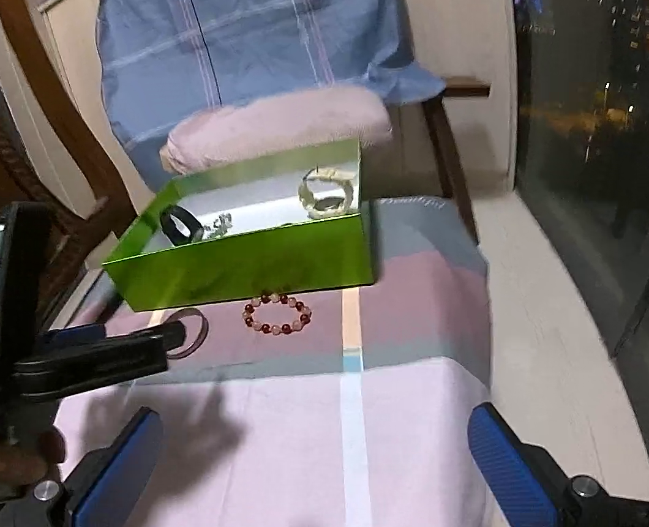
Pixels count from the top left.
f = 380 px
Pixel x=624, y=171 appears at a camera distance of 23.9 inches.
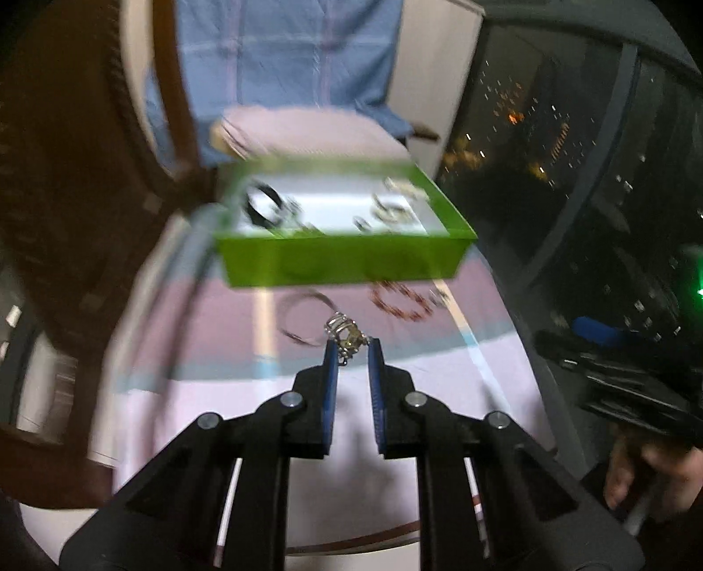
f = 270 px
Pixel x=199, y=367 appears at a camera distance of 8.2 inches.
